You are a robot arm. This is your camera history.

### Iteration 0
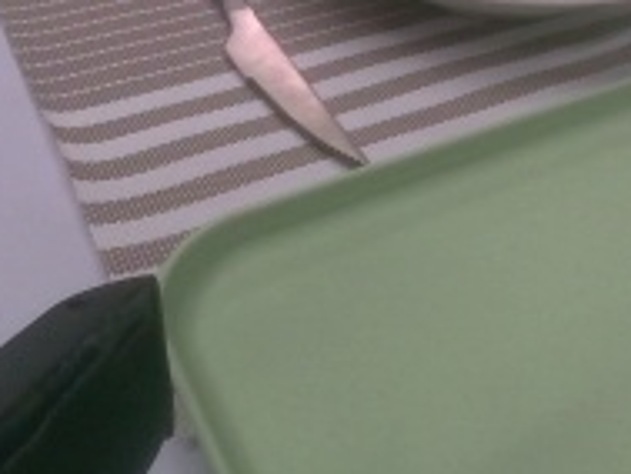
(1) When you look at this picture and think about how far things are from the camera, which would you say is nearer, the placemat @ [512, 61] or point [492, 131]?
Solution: point [492, 131]
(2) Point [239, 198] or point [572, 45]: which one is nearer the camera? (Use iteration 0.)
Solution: point [239, 198]

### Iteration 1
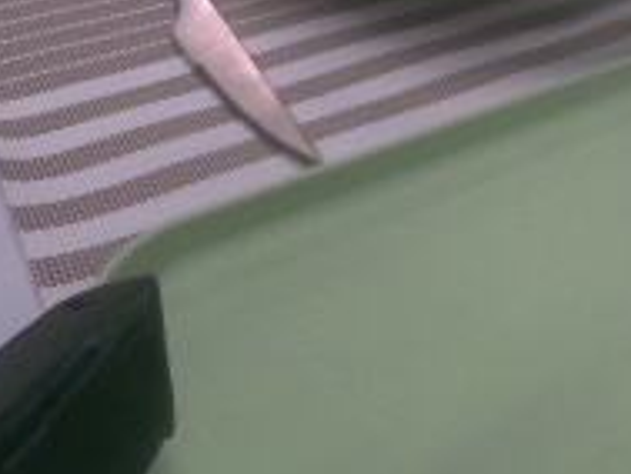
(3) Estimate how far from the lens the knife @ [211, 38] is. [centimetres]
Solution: 27.9 cm
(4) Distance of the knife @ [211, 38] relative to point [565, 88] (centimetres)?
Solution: 13.1 cm

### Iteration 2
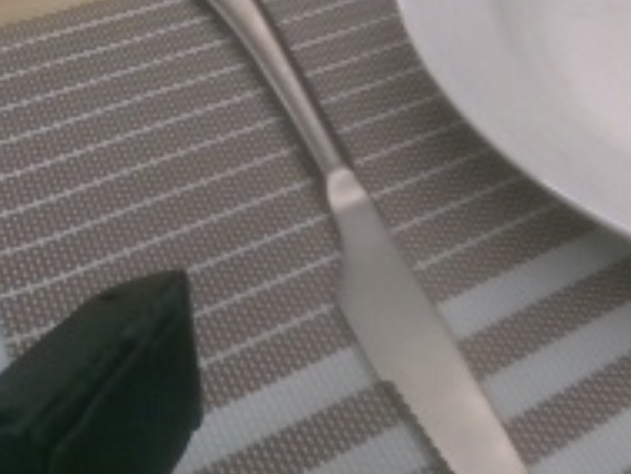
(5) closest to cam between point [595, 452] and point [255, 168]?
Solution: point [595, 452]
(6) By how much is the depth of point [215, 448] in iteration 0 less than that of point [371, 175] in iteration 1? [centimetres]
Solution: 6.0 cm
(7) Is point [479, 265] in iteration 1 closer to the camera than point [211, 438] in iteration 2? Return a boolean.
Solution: false

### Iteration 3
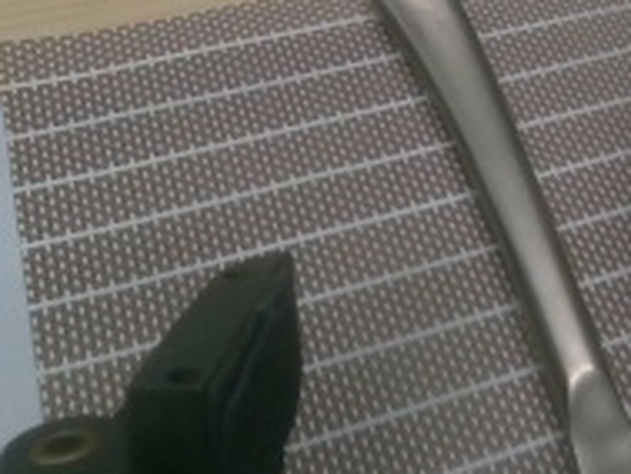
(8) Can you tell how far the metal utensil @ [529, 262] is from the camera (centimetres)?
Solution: 13.6 cm
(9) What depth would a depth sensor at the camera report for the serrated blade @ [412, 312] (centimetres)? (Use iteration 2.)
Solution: 17.4 cm
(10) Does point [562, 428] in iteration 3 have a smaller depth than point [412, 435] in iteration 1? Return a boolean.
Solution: true
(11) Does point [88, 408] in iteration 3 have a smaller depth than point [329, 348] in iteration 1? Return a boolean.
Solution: true
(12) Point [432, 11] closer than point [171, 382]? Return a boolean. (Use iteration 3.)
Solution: false
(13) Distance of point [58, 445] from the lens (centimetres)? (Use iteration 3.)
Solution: 6.7 cm
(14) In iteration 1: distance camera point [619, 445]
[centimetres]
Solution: 16.1 cm
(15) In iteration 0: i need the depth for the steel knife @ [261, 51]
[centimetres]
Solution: 29.7 cm
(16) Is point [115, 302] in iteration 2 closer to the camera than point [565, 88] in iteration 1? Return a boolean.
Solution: true
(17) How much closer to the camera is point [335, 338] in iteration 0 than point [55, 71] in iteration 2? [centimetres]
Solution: 3.9 cm
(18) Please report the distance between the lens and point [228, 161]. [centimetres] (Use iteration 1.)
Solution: 23.5 cm
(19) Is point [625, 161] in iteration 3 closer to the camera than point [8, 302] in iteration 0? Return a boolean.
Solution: true
